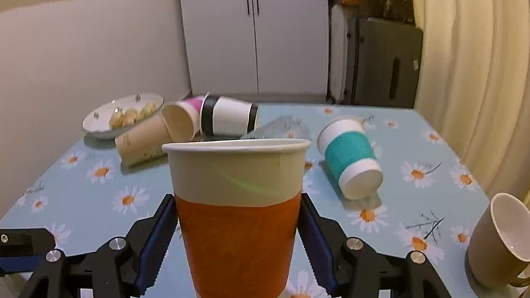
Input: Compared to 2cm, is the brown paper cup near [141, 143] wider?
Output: Yes.
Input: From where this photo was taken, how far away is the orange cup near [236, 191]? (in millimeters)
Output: Roughly 82mm.
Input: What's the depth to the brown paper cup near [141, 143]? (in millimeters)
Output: It's 338mm away.
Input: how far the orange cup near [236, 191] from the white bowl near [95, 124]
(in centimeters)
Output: 52.5cm
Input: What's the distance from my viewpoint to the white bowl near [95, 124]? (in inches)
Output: The white bowl near [95, 124] sits about 19.1in away.
